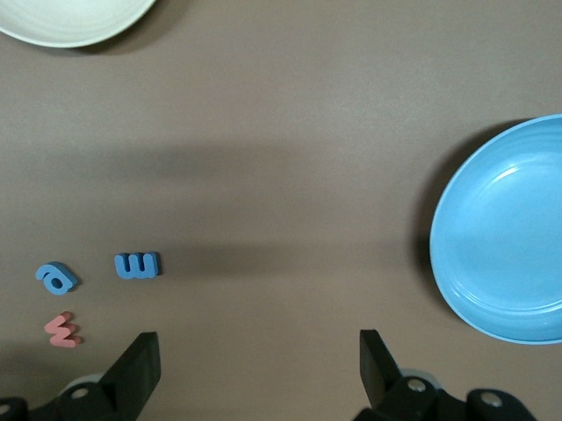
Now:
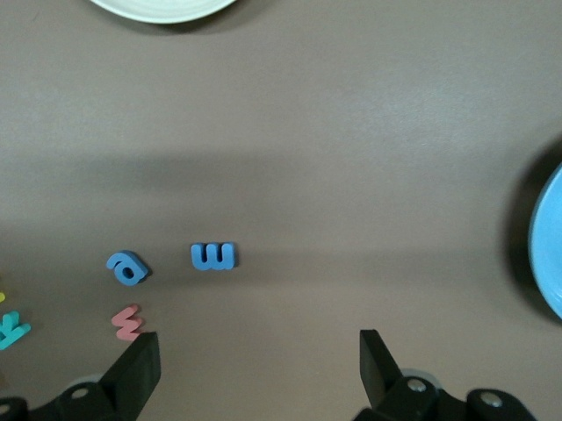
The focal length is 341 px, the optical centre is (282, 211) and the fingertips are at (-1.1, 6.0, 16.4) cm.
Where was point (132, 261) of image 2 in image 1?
[60, 272]
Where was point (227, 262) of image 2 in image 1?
[150, 271]
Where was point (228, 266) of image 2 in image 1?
[151, 274]
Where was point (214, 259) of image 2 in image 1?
[137, 268]
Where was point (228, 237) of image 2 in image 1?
[149, 248]
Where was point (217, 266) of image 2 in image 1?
[140, 275]
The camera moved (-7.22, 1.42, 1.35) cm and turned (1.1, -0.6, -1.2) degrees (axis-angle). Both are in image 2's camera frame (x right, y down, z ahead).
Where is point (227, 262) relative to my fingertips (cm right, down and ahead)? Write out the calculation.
In image 1: (150, 271)
Lens distortion: small
With the camera's turn undone = (150, 271) rotated by (-1.1, 0.6, 1.2) degrees = (152, 275)
Parallax in x = 152 − 227 = -75 px
Pixels from centre = 152 − 282 = -130 px
Depth = (focal length × move right − pixels from centre × move ahead) / parallax = (341 × (-7.22) − (-130) × 1.35) / (-75) = (-2462.02 − (-175.5)) / (-75) = -2286.52 / (-75) = 30.5 cm
Right of the camera = (x − centre x) × depth / focal length = (227 − 282) × 30.5 / 341 = -4.9 cm
Down from the camera = (y − centre y) × depth / focal length = (262 − 211) × 30.5 / 341 = 4.6 cm
Offset = (right, down, depth) − fingertips = (-4.9, 4.6, 30.5) − (-1.1, 6.0, 16.4) = (-3.8, -1.4, 14.1) cm
If I closed now, would that point be between the fingertips? no
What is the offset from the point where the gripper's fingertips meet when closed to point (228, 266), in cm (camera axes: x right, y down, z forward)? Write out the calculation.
In image 1: (151, 274)
Lens distortion: small
With the camera's turn undone = (151, 274) rotated by (-1.1, 0.6, 1.2) degrees = (153, 278)
Parallax in x = 153 − 228 = -75 px
Pixels from centre = 153 − 282 = -129 px
Depth = (focal length × move right − pixels from centre × move ahead) / parallax = (341 × (-7.22) − (-129) × 1.35) / (-75) = (-2462.02 − (-174.15)) / (-75) = -2287.87 / (-75) = 30.5 cm
Right of the camera = (x − centre x) × depth / focal length = (228 − 282) × 30.5 / 341 = -4.8 cm
Down from the camera = (y − centre y) × depth / focal length = (266 − 211) × 30.5 / 341 = 4.9 cm
Offset = (right, down, depth) − fingertips = (-4.8, 4.9, 30.5) − (-1.1, 6.0, 16.4) = (-3.7, -1.1, 14.1) cm
If I closed now, would that point be between the fingertips? no
